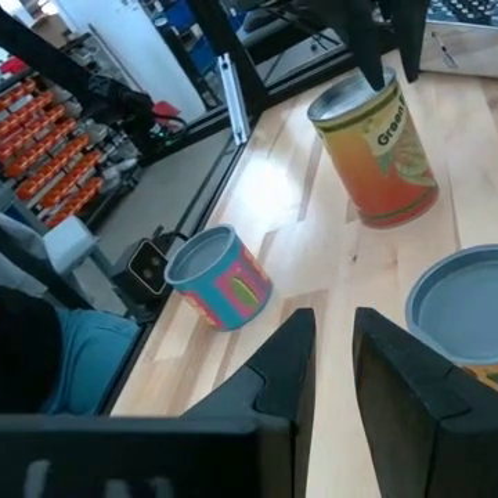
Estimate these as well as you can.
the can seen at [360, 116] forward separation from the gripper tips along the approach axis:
0.217 m.
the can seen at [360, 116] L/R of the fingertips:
Right.
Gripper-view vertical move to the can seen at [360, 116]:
Up.
